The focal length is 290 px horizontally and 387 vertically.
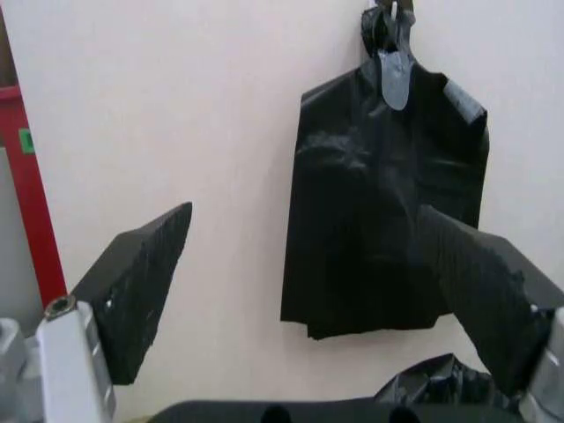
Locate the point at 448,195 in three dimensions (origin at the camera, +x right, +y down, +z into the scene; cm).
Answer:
(28.8, -2.4, 48.5)

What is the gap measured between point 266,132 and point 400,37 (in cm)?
23.7

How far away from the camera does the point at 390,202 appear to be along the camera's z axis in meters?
0.48

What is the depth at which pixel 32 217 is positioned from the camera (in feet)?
2.13

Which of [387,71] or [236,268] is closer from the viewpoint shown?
[387,71]

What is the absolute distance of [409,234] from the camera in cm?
49.1

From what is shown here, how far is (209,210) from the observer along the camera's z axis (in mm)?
521

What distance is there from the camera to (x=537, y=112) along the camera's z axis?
0.52m

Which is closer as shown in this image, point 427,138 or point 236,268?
point 427,138

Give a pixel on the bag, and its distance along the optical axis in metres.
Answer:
[440,382], 0.354 metres

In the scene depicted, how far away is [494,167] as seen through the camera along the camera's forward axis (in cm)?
53.6

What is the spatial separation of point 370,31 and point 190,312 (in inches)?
19.46

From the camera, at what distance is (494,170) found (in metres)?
0.54

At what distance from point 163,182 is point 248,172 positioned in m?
0.15

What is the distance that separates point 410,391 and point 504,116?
423 millimetres

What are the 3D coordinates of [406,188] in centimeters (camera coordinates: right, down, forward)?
(21.2, -3.3, 47.5)

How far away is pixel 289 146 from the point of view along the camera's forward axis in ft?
1.66
